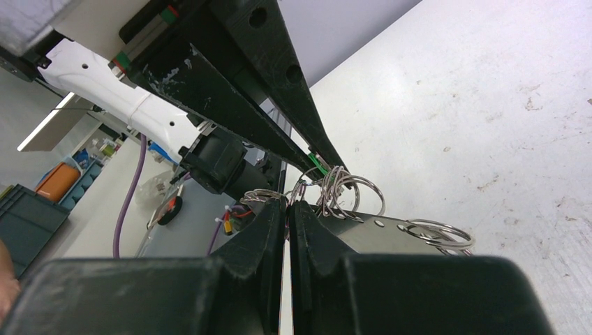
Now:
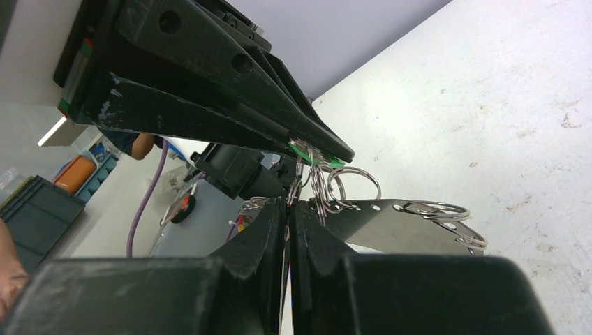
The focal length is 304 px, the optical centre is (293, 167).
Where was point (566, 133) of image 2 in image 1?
[529, 115]
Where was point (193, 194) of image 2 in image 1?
[179, 195]
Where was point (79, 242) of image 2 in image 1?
[64, 251]
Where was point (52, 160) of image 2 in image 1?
[33, 168]
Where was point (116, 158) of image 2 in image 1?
[100, 165]
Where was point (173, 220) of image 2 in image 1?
[160, 222]
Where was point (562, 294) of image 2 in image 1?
[526, 262]
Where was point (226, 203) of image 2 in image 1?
[213, 202]
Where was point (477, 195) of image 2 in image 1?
[451, 177]
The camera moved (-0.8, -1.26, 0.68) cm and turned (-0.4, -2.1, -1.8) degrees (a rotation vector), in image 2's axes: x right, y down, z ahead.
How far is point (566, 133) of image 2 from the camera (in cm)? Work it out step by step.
In image 1: (529, 115)
Lens distortion: small
Without the rotation = (529, 115) rotated by (0.4, 2.1, 1.8) degrees = (549, 119)
Shift in x = 549 - 566 = -17 px
Pixels from centre = 549 - 293 = 256 px
Depth = (focal length × move right - pixels from centre × move ahead) / shift = (304 × (-0.8) - 256 × 0.68) / (-17) = (-243.2 - 174.08) / (-17) = -417.28 / (-17) = 24.5 cm
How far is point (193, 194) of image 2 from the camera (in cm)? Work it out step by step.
In image 1: (179, 195)
Lens distortion: small
Without the rotation = (179, 195) rotated by (0.4, 2.1, 1.8) degrees = (191, 189)
Shift in y = 189 - 194 = -5 px, too small to triangulate
Estimated depth ≈ 84.2 cm
